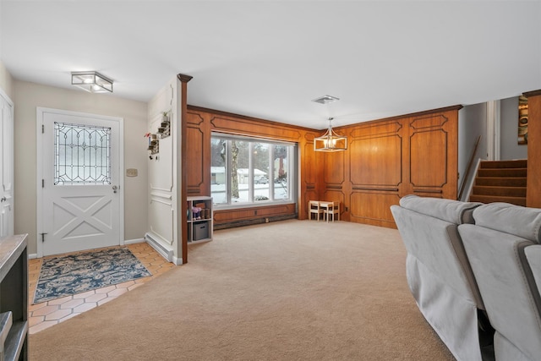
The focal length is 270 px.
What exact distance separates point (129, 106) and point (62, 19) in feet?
7.31

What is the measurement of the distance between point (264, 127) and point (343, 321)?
15.6 feet

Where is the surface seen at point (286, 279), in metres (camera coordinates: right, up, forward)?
(0.17, -1.05, 2.86)

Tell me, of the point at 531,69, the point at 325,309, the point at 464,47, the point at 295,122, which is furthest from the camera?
the point at 295,122

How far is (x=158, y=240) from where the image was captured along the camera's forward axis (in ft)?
13.0

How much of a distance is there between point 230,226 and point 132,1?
14.5ft

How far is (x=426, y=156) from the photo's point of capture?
5.33 m

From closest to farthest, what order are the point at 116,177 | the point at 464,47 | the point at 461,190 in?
the point at 464,47
the point at 116,177
the point at 461,190

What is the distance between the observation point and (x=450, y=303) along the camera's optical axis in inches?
63.0

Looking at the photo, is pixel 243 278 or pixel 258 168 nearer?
pixel 243 278

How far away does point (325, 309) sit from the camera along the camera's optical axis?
2203 mm

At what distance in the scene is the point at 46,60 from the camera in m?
2.92

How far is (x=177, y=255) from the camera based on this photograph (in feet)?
10.9

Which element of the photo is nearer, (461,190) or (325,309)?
(325,309)

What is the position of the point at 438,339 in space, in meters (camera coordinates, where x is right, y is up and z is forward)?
(1.12, -1.06, 1.79)

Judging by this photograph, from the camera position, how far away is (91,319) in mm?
2045

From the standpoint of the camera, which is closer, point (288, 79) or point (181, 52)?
point (181, 52)

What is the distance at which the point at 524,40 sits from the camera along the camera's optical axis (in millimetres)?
2543

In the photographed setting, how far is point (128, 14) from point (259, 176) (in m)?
4.54

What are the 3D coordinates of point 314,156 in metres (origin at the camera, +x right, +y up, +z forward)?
(1.15, 0.63, 7.13)

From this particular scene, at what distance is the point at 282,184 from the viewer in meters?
6.89

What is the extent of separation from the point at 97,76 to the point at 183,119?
3.75 feet

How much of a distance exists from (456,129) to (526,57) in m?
2.14
